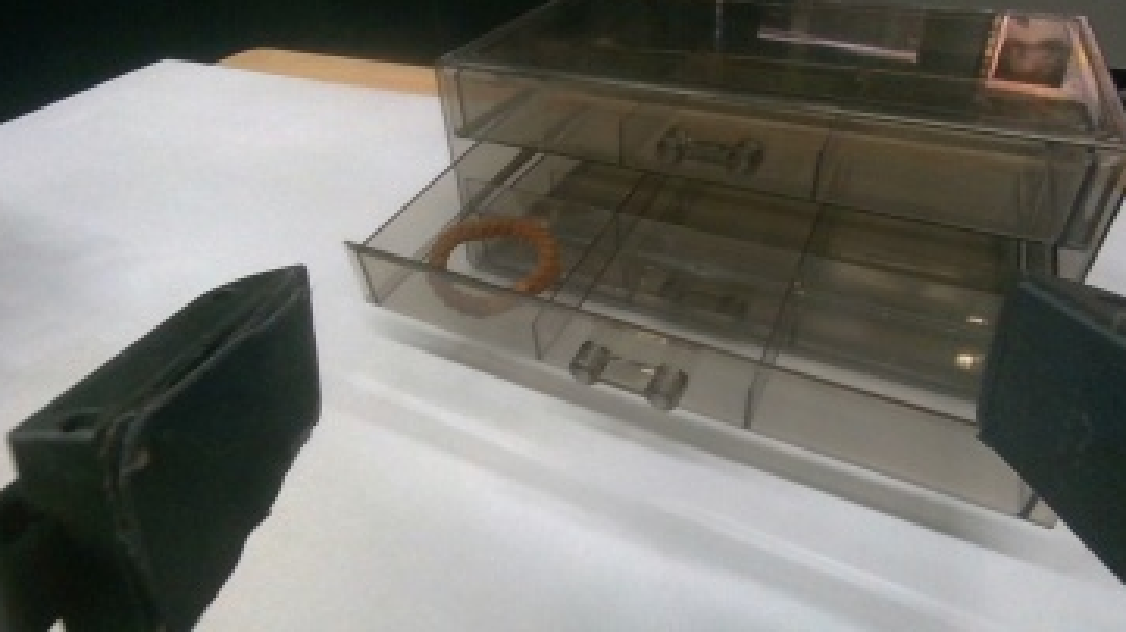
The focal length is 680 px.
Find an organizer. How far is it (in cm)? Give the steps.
Position in the image: (742, 211)
Endpoints: (441, 91), (1081, 276)
Size in pixels = √((1081 − 441)² + (276 − 91)²) = 666 px
Real size ≈ 23.3 cm
Distance = focal length × real size / size in pixels = 680 × 23.3 / 666 = 23.8 cm
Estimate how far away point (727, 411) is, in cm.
20.1
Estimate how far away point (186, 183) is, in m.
0.426
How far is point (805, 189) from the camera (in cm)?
23.1
